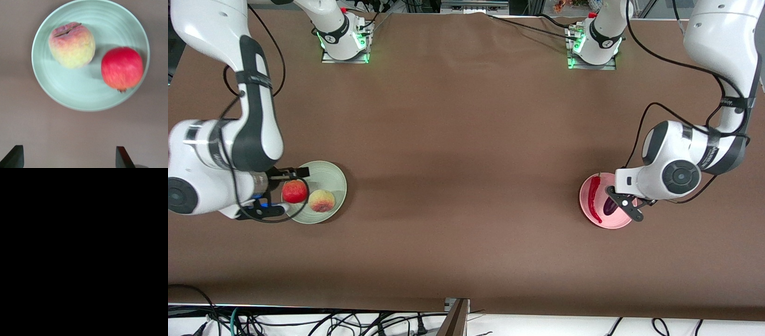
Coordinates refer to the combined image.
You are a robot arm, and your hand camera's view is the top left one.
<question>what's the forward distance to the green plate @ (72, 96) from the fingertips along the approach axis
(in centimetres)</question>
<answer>20.2 cm more.</answer>
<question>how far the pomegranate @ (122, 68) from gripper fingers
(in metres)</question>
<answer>0.156 m.</answer>
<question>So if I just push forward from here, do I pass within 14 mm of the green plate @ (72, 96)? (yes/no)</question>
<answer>no</answer>
